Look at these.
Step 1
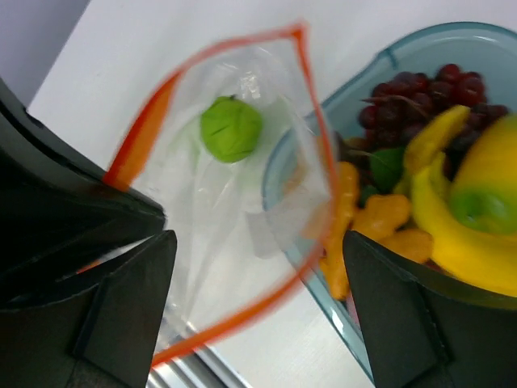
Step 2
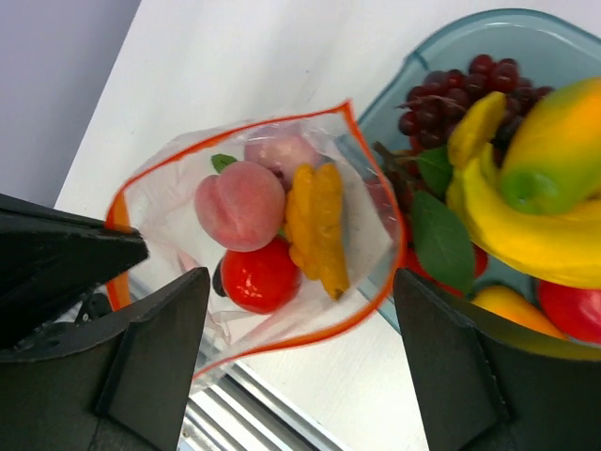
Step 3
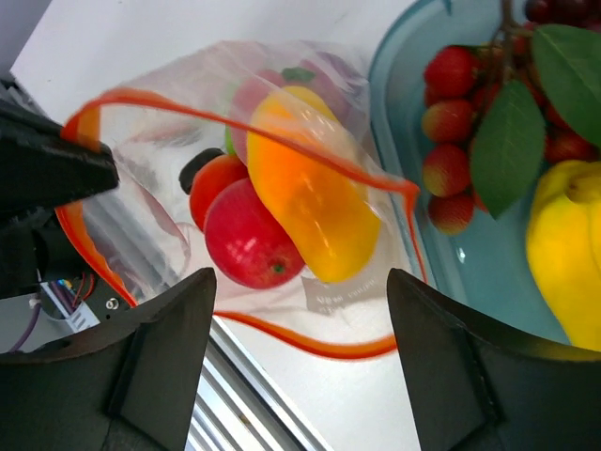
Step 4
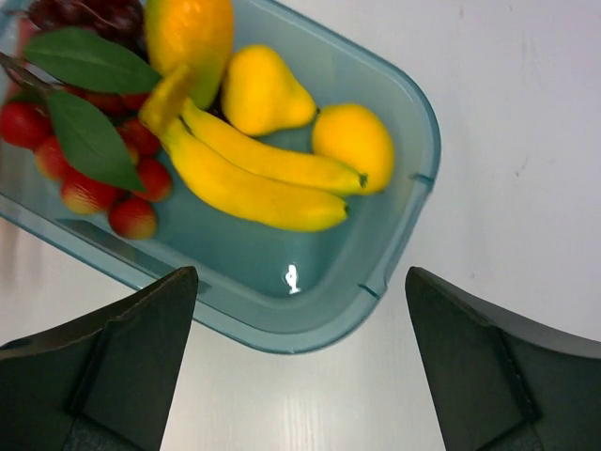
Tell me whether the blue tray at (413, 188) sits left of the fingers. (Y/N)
N.
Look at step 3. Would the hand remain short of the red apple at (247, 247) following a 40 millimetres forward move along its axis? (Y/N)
Y.
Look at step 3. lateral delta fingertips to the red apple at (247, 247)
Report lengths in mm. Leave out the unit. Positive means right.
-34
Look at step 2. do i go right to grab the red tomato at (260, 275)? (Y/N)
N.
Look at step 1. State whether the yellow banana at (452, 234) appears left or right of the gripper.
right
